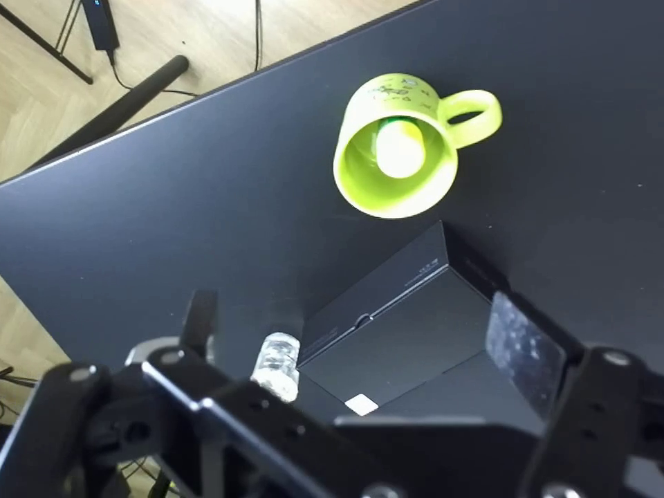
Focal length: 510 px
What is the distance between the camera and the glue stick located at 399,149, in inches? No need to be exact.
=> 13 in.
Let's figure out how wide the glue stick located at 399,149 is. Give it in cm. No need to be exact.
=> 3 cm.
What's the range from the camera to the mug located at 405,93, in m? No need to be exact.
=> 0.37 m.
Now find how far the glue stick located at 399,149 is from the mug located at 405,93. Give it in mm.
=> 61 mm.
